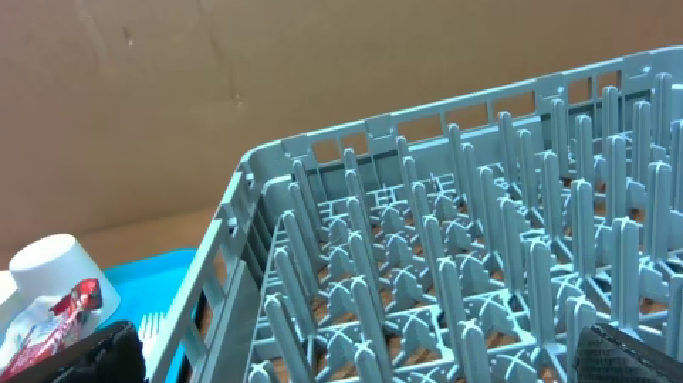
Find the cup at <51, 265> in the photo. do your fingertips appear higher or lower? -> lower
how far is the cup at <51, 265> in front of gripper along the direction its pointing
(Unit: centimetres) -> 27.0cm
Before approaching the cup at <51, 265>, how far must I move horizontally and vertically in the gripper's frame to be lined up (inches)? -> 11.0in to the left, 6.8in down
